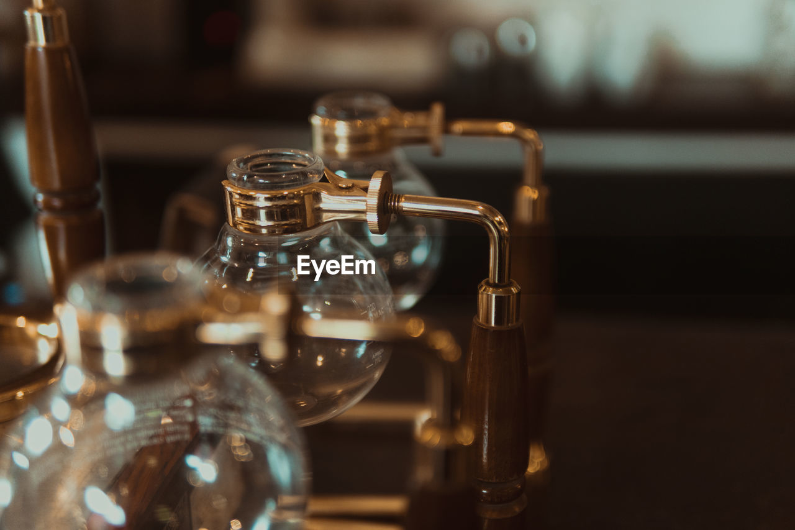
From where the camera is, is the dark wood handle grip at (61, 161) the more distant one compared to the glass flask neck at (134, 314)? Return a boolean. True
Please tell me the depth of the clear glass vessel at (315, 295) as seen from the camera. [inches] 21.0
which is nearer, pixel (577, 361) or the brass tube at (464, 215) brass tube at (464, 215)
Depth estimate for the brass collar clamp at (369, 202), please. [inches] 20.9
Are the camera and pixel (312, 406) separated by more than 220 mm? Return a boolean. True
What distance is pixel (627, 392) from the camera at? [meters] 0.790
